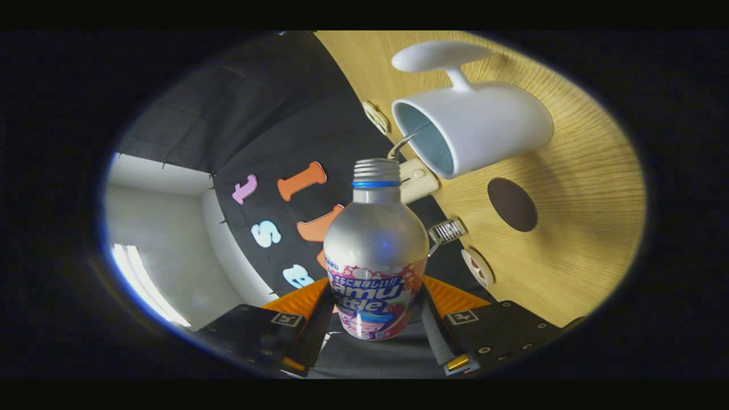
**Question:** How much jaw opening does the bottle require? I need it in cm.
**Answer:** 6.1

